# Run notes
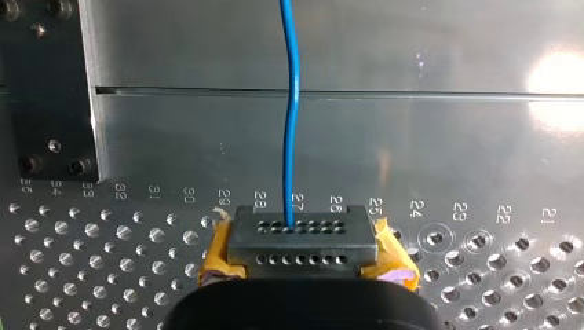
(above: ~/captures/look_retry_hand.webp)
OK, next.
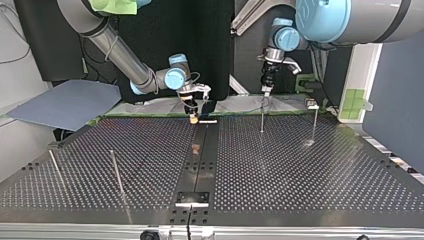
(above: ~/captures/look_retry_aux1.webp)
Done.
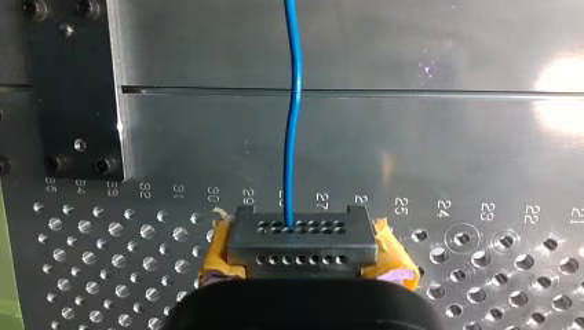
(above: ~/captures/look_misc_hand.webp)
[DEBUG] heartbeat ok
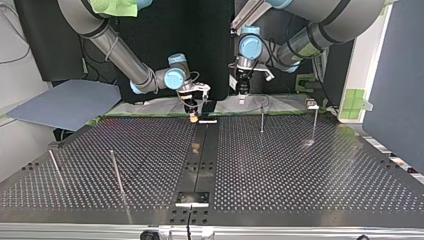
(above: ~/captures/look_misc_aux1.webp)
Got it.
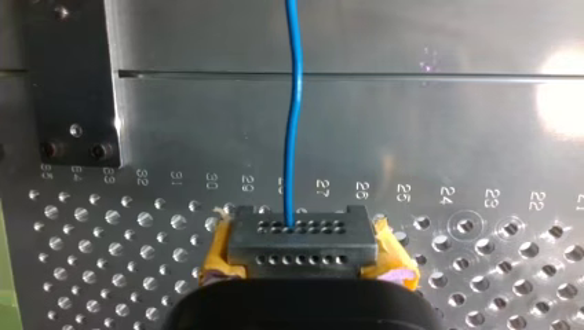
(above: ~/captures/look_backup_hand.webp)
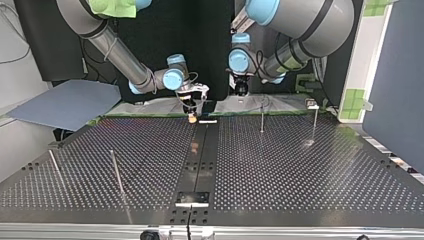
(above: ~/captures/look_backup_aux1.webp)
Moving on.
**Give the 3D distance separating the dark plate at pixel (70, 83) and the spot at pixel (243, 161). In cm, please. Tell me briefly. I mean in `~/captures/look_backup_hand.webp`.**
Straight line: 9.9 centimetres.

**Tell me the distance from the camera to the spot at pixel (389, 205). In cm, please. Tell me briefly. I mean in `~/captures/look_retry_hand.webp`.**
About 20.8 centimetres.

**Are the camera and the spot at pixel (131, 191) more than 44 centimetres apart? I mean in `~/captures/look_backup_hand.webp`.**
no

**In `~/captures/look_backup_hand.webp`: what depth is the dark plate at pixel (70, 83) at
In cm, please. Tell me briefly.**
About 21.8 centimetres from the camera.

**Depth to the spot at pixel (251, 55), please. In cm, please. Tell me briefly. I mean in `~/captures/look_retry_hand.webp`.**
Close to 20.1 centimetres.

